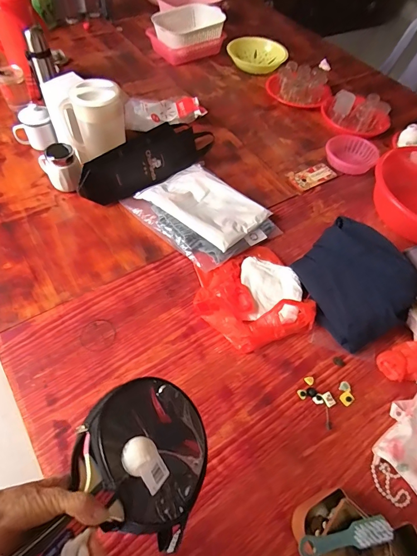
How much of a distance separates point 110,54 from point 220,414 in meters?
1.55

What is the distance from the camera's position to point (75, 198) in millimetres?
963

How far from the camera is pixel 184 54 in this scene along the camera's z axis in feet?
4.83

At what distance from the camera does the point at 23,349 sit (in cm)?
72.5

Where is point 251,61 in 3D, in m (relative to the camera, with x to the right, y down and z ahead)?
(0.191, -0.973, 1.546)

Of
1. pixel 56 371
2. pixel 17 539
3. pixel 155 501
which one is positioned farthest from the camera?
pixel 56 371

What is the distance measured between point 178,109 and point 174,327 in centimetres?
81.5

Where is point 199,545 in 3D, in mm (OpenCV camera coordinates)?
(-15, 446, 574)

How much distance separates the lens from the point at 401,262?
0.72 metres

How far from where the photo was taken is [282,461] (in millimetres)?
651

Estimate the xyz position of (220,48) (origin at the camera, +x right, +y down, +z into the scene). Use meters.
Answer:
(0.054, -1.032, 1.551)

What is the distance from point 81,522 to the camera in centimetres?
33.5

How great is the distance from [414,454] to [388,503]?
101mm

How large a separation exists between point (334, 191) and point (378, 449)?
2.427ft

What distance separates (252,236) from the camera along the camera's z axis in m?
0.91

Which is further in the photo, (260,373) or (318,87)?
(318,87)

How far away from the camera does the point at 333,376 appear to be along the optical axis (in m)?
0.75

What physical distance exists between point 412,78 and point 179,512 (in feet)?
7.79

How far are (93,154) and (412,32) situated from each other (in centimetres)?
195.7

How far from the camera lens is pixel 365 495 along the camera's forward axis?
0.63 meters

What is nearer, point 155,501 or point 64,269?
point 155,501

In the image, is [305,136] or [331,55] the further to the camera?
[331,55]

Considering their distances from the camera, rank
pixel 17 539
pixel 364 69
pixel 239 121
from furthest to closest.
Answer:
pixel 364 69 > pixel 239 121 > pixel 17 539
